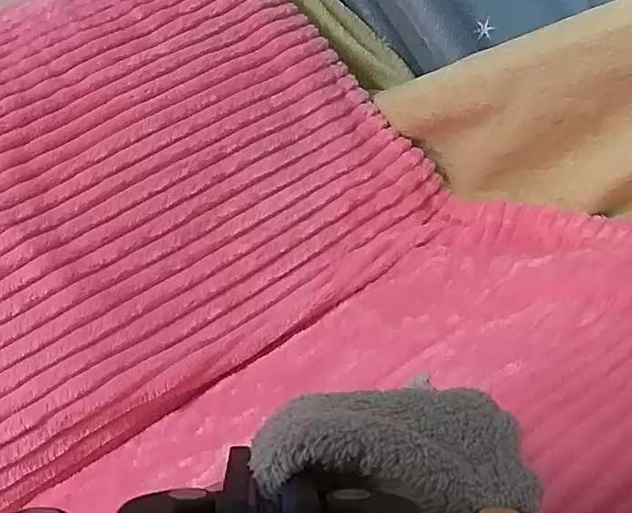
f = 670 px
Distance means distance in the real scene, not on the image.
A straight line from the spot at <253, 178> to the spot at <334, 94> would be 13cm long.
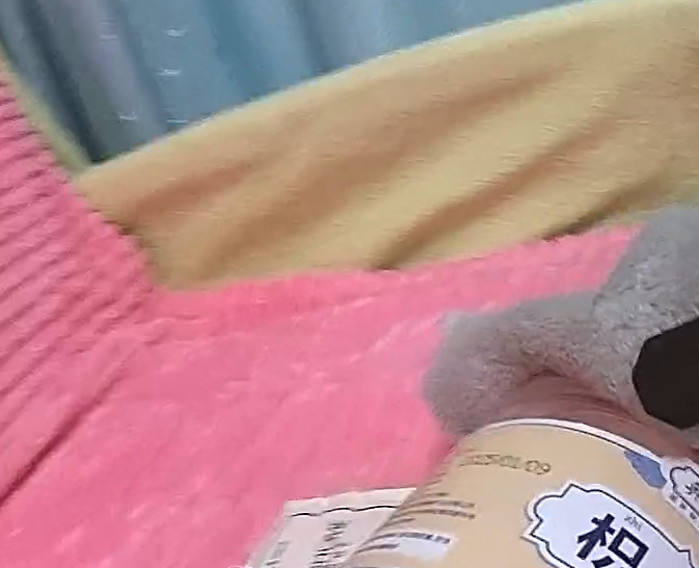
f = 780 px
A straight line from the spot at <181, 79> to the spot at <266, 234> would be 27cm long.
